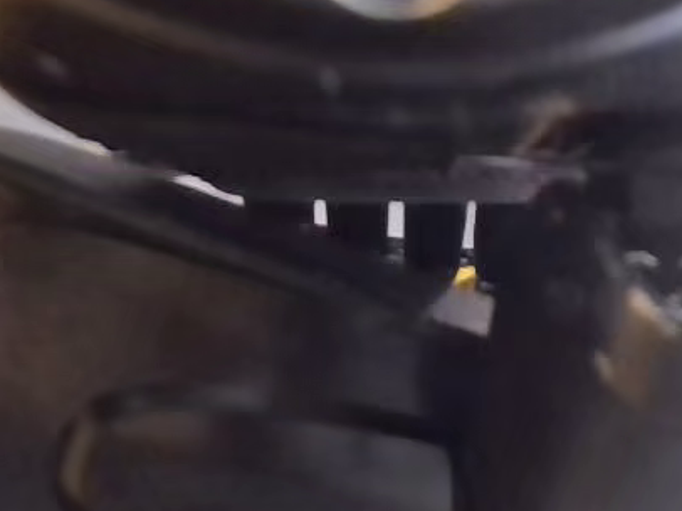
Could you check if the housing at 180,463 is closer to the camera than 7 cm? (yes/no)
no
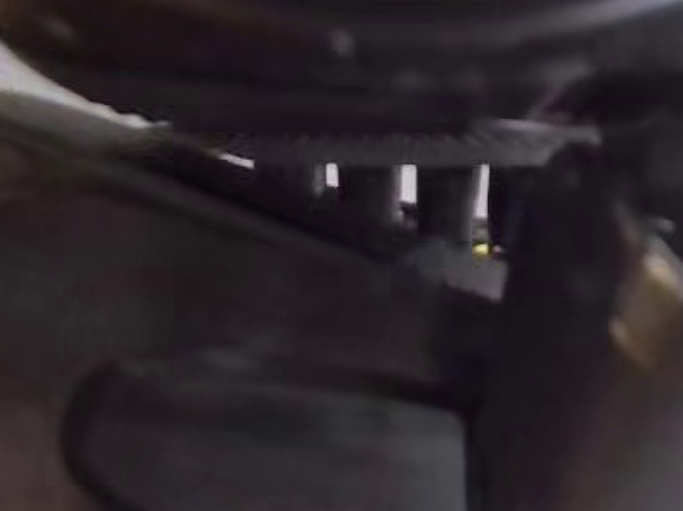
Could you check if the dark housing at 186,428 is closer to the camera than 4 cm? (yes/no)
no
